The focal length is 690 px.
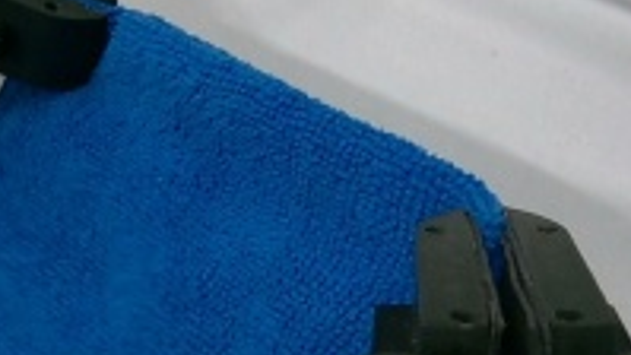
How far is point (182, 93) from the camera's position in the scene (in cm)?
15.8

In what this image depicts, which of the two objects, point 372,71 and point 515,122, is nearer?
point 515,122

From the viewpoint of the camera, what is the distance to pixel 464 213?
98mm

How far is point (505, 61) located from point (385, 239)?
0.066 meters

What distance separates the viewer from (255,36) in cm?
19.7

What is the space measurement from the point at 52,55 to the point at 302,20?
63mm

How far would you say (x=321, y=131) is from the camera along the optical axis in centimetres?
13.0

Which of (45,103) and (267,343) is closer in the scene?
(267,343)

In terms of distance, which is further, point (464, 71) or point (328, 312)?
point (464, 71)

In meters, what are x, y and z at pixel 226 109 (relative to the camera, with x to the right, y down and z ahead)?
(-0.018, -0.014, 0.148)

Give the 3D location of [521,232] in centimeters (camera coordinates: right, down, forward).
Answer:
(2.8, 0.8, 9.1)

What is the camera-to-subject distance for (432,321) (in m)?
0.072

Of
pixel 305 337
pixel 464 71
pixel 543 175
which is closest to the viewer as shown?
pixel 305 337

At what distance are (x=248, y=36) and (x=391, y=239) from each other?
0.335 ft

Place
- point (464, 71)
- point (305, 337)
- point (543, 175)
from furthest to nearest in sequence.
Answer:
point (464, 71)
point (543, 175)
point (305, 337)

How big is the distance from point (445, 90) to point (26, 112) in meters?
0.103

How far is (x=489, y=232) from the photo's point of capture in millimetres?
98

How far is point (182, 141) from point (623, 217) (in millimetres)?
93

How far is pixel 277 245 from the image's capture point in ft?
0.426

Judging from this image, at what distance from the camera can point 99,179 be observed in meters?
0.167

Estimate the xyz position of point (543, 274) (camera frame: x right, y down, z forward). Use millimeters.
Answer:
(27, 12, 79)

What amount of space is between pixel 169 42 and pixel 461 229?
96 mm

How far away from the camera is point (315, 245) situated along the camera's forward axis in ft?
0.406
